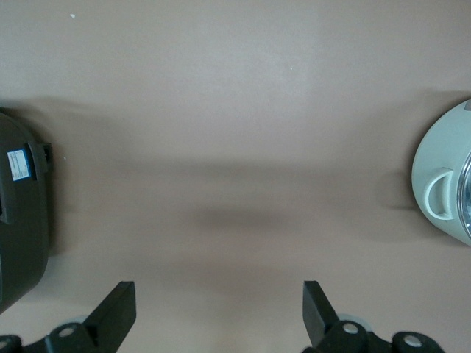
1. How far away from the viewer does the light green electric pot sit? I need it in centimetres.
40.7cm
